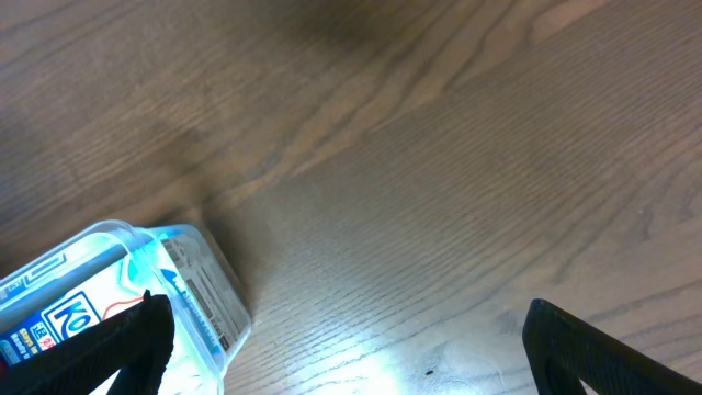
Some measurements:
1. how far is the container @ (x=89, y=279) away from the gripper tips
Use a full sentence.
The gap from the gripper tips to the container @ (x=89, y=279) is around 278 millimeters.
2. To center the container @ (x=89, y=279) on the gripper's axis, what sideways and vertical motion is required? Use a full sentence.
To line the gripper up with the container @ (x=89, y=279) in its own frame, it should move 206 millimeters left and 105 millimeters down.
